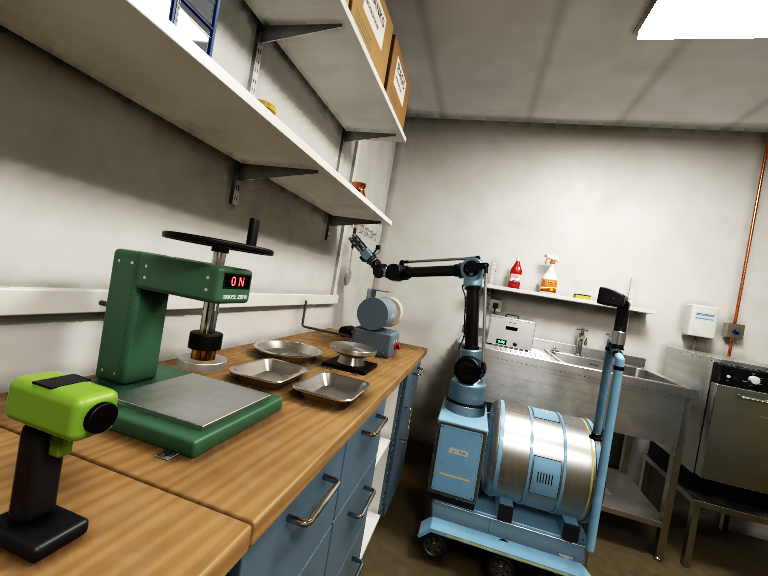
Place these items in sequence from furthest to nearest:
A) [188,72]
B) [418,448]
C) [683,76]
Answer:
1. [418,448]
2. [683,76]
3. [188,72]

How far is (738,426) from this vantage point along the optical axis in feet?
5.841

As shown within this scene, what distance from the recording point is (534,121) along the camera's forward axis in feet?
8.439

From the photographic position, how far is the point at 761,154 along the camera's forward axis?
2239mm

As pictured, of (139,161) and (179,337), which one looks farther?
(179,337)

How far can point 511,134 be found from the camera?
103.28 inches

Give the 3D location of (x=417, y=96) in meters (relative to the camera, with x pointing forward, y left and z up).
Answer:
(2.500, -0.235, 1.346)

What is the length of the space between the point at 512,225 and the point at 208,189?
83.93 inches

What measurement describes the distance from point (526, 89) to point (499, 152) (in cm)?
48.9

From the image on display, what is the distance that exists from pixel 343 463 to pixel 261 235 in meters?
0.877

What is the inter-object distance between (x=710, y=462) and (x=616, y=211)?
1545 millimetres

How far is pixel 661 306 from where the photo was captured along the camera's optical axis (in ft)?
7.717

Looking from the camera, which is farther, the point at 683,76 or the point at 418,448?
the point at 418,448

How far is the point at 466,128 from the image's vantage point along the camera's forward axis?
8.883 ft

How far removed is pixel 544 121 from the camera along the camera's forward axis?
8.364ft

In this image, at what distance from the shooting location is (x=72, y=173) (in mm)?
717

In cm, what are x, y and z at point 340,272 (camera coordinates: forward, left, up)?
(216.6, 26.5, 9.4)

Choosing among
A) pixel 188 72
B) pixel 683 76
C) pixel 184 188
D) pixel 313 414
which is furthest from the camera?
pixel 683 76

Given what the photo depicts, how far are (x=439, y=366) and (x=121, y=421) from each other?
91.32 inches

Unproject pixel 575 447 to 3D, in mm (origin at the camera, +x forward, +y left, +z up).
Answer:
(1503, -809, -674)

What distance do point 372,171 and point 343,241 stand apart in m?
0.640

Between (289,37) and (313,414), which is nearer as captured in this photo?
(313,414)

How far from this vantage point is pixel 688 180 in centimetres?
233.4
